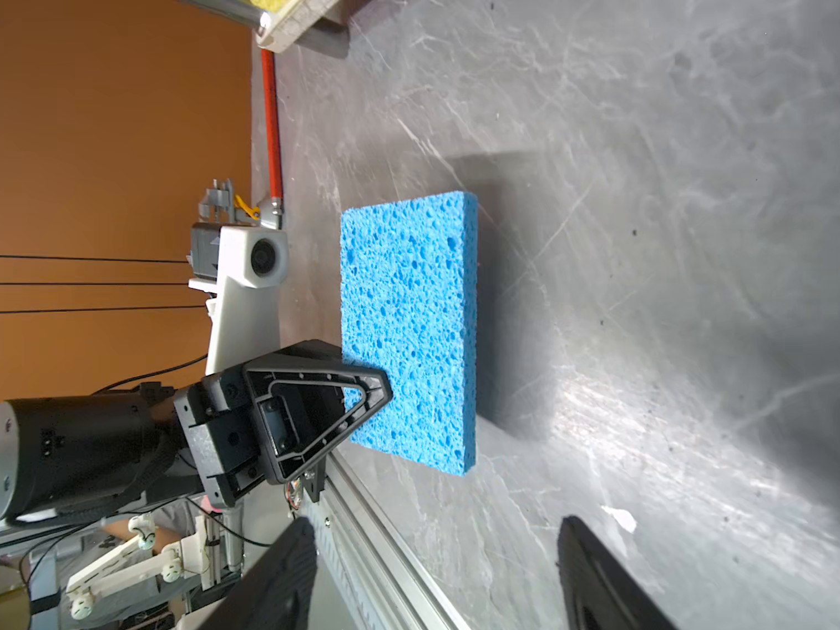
the skewed blue sponge at column 409, row 243 left or right of hand: left
fingers-to-skewed blue sponge at column 409, row 243 vertical offset, tool frame: 0.040 metres up
